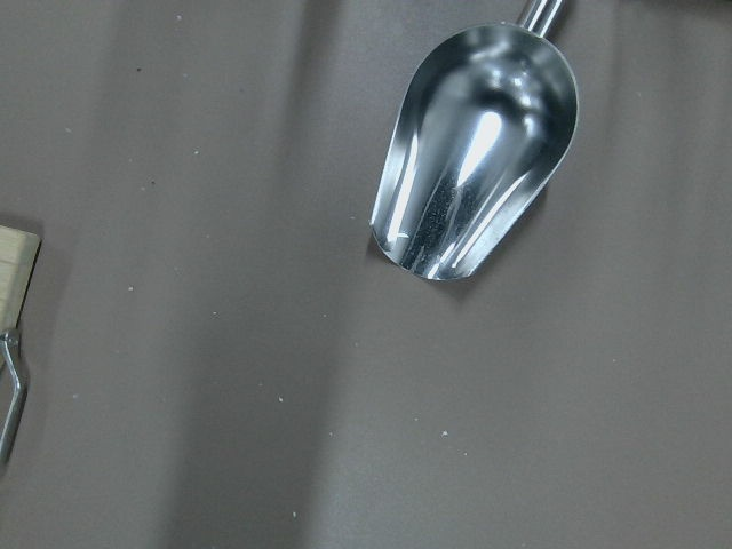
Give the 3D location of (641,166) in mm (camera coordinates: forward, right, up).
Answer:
(334, 173, 67)

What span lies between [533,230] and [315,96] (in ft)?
0.538

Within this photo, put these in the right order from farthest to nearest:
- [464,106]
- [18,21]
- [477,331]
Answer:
[18,21] → [477,331] → [464,106]

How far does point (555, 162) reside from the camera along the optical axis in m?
0.302

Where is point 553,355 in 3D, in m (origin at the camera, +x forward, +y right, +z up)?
(0.327, 0.115, -0.051)

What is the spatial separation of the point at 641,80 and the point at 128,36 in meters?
0.335

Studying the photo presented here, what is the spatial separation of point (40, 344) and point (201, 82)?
0.197 meters

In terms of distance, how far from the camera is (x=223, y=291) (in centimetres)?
33.5

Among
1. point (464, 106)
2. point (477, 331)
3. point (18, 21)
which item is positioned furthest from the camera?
point (18, 21)

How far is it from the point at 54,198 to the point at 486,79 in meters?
0.281

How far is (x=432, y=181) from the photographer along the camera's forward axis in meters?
0.311

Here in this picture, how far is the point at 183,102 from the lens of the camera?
0.344 m

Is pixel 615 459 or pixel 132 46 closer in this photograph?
pixel 615 459

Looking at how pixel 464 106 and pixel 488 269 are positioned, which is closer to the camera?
pixel 464 106

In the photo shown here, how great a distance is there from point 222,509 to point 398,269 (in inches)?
7.22

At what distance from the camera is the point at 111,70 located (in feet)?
1.138

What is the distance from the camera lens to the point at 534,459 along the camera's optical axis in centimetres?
32.2

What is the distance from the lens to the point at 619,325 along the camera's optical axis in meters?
0.327

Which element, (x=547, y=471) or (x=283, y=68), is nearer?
(x=547, y=471)

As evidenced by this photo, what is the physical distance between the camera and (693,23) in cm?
34.1

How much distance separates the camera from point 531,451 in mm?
323

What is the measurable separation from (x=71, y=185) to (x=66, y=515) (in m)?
0.207

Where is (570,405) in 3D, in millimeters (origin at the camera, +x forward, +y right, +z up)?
(324, 124, -81)
